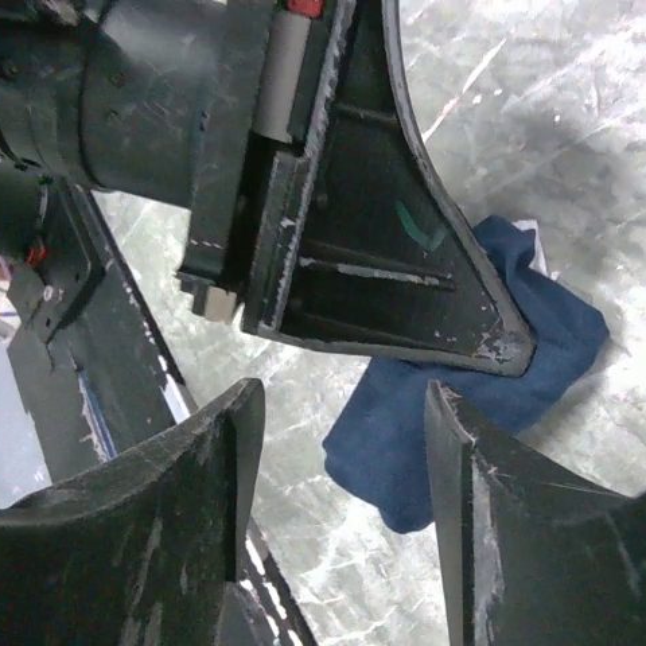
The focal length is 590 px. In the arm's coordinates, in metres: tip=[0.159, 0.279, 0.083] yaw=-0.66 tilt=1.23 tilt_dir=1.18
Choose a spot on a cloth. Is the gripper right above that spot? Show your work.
Cloth: at (376, 440)
Where the gripper would land: (475, 417)
Offset right in the image ≈ -0.025 m
Offset up in the image ≈ -0.008 m
Image right, in the arm's axes = (cos(yaw), sin(yaw)) = (cos(-0.66), sin(-0.66)) = (0.790, -0.613)
Image up, in the arm's axes = (-sin(yaw), cos(yaw)) = (0.613, 0.790)
Move = offset right × image right + offset up × image up = -0.025 × (0.790, -0.613) + (-0.008) × (0.613, 0.790) = (-0.025, 0.009) m
New position = tip + move = (0.159, 0.279) + (-0.025, 0.009) = (0.134, 0.288) m
Length of the move = √((-0.025)² + 0.009²) = 0.027 m
Lined up (within 0.02 m)? 0.027 ≥ 0.02, so no
